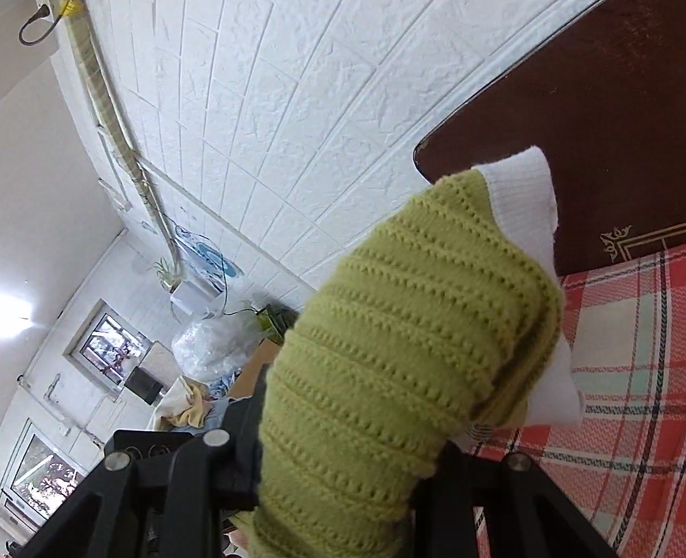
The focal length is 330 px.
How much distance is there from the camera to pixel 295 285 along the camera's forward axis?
1013mm

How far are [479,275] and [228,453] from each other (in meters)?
0.072

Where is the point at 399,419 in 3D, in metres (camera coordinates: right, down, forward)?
(0.012, 0.027, 0.061)

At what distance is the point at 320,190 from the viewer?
0.577 meters

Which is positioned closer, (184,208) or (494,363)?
(494,363)

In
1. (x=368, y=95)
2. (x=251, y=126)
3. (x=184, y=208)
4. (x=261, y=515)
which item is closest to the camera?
(x=261, y=515)

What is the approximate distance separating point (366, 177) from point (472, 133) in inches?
8.13

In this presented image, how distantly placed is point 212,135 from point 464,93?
0.510 metres

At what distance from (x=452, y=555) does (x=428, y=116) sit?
15.29 inches

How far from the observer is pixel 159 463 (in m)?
0.063

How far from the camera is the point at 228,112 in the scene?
513mm

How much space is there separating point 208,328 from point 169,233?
1.777 ft

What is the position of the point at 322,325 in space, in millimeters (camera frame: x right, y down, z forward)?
(-5, 11, 76)

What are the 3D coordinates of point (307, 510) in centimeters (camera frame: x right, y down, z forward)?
(-0.7, 4.8, 5.8)

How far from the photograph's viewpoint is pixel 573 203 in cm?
28.6

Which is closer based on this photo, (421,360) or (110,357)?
(421,360)

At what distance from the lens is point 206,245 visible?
121.2 cm

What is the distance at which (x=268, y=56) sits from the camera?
36.7 cm

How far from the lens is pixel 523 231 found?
0.259 ft

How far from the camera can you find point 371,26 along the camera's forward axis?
271 millimetres

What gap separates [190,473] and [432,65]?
1.192 ft

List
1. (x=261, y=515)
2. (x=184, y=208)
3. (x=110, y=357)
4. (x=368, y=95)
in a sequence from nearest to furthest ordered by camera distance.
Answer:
(x=261, y=515), (x=368, y=95), (x=184, y=208), (x=110, y=357)

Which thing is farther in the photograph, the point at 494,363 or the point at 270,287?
the point at 270,287
